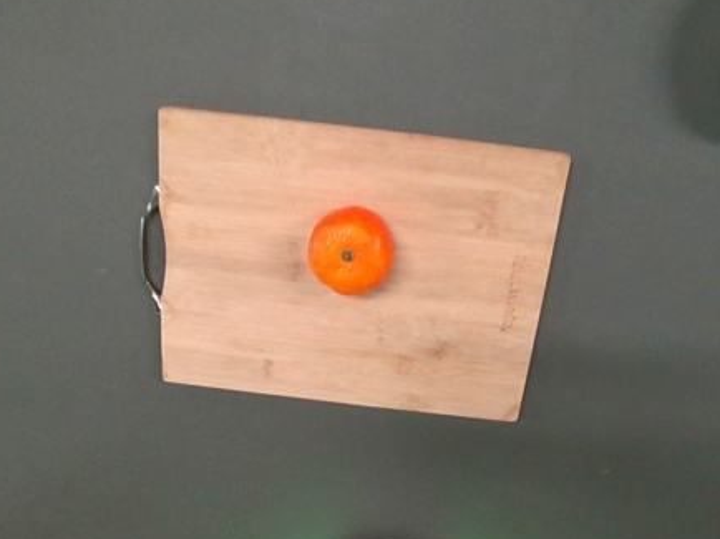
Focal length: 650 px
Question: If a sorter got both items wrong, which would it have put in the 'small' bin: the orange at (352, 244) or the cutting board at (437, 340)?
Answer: the cutting board

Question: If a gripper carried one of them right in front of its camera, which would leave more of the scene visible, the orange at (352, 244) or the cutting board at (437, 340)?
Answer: the orange

